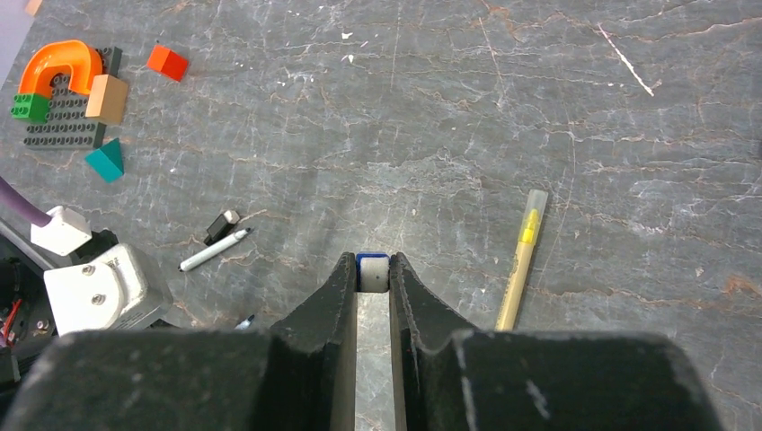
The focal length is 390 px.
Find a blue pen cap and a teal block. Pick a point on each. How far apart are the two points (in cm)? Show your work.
Blue pen cap: at (373, 272), depth ~ 12.6 cm
Teal block: at (106, 160), depth ~ 42.2 cm
Gap across the image ~ 30.7 cm
Depth gap = 42.2 - 12.6 = 29.6 cm
Distance = sqrt(gap across the image**2 + depth gap**2) = sqrt(30.7**2 + 29.6**2) = 42.6 cm
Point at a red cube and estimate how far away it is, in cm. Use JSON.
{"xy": [167, 60], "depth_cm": 40.5}
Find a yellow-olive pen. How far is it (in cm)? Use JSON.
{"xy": [521, 260], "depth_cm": 26.8}
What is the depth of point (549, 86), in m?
0.291
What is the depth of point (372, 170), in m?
0.329
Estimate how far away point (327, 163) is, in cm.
34.5
